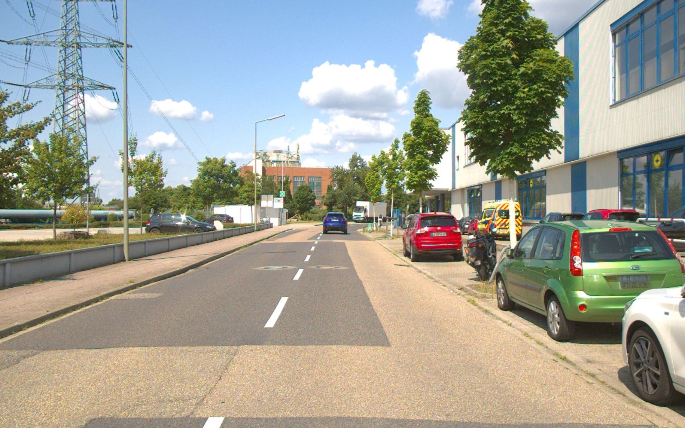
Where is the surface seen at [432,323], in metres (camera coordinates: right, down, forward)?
(1.33, 1.55, 8.97)

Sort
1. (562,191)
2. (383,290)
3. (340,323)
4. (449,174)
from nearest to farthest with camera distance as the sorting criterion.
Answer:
(340,323) < (383,290) < (562,191) < (449,174)

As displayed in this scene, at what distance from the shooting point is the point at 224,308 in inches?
399

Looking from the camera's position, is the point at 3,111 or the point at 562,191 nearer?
the point at 3,111

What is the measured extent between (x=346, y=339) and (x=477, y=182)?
46249 mm

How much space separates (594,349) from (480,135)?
5915 millimetres

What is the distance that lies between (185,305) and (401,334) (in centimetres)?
429

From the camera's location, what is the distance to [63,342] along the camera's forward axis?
24.9 feet

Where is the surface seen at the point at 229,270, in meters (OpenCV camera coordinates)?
(-3.41, 1.62, 18.28)

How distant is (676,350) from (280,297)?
7.57m

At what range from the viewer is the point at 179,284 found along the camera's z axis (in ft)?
46.3

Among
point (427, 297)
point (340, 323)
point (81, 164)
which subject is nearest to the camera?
point (340, 323)

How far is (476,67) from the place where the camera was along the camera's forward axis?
12.1 metres

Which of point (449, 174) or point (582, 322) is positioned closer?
point (582, 322)

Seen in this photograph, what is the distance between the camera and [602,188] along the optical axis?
91.3 ft

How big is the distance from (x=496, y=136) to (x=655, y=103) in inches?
530

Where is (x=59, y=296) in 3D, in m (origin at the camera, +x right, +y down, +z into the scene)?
(-5.21, 1.45, 11.18)

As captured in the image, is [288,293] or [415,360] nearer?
[415,360]

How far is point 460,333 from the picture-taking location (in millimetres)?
8177

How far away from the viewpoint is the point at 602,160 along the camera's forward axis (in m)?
27.8

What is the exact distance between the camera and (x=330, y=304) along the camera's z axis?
10.6 metres

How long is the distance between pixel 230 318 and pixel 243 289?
366cm

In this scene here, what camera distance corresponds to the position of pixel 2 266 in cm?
1197
